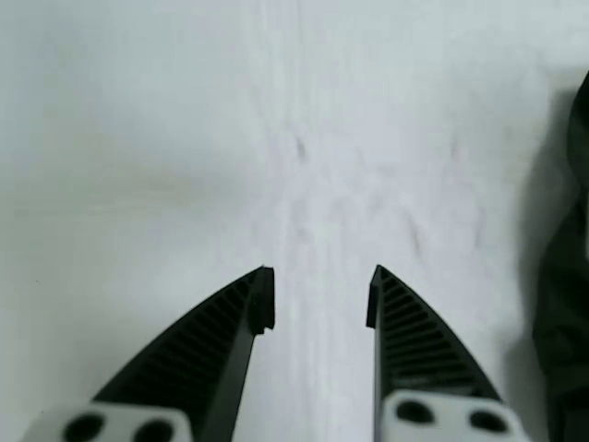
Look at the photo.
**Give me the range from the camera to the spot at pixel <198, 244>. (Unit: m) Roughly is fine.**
Around 0.22 m

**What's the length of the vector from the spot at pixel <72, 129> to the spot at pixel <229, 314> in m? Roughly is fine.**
Around 0.17 m

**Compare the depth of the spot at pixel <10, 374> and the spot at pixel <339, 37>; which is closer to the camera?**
The spot at pixel <339, 37>

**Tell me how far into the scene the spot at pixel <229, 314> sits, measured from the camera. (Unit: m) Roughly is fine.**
Around 0.11 m

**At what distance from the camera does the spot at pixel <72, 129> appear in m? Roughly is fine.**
Around 0.22 m

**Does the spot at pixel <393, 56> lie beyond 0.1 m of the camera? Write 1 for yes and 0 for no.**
1

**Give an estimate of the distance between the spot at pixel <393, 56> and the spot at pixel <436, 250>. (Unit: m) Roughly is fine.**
Around 0.09 m

